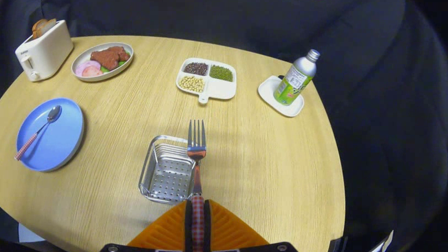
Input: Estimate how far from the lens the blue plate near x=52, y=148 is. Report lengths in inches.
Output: 11.7 in
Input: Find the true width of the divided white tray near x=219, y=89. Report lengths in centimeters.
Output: 15.4 cm
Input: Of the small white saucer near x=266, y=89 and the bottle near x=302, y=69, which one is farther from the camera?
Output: the small white saucer
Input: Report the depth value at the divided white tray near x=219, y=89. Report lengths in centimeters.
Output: 43.5 cm
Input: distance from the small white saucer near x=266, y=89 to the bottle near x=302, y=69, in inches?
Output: 5.7 in
